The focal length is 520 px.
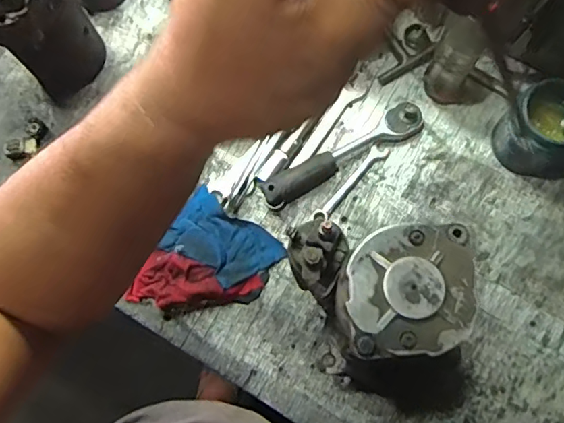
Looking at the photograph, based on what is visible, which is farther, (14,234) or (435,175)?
(435,175)

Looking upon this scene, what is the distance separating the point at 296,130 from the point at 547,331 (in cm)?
41.4

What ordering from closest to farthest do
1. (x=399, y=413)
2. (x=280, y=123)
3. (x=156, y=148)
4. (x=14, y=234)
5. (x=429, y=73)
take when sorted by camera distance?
(x=280, y=123) < (x=156, y=148) < (x=14, y=234) < (x=399, y=413) < (x=429, y=73)

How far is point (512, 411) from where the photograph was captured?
623mm

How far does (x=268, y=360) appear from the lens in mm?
651

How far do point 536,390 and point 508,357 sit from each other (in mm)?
49

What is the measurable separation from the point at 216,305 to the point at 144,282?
9.9 centimetres

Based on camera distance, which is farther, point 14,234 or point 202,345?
point 202,345

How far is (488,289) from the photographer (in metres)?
0.661

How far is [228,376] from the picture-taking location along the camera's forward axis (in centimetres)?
65.0

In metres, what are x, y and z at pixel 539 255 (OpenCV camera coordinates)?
(0.337, 0.058, 0.675)

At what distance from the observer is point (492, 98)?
729 mm

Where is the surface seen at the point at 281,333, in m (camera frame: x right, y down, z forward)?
(0.000, 0.156, 0.659)

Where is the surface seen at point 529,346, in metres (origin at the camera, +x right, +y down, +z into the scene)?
(0.308, 0.169, 0.643)

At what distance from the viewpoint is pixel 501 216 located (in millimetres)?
688

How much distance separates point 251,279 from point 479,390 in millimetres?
313

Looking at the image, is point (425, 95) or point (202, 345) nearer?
point (202, 345)

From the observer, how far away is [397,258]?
0.340 meters

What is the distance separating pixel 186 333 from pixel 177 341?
1.5 centimetres

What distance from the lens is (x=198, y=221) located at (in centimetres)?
70.0

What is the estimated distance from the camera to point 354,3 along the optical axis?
0.529 feet

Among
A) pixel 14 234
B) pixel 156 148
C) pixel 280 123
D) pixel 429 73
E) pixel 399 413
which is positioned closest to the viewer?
pixel 280 123

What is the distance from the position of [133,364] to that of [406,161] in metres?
0.956
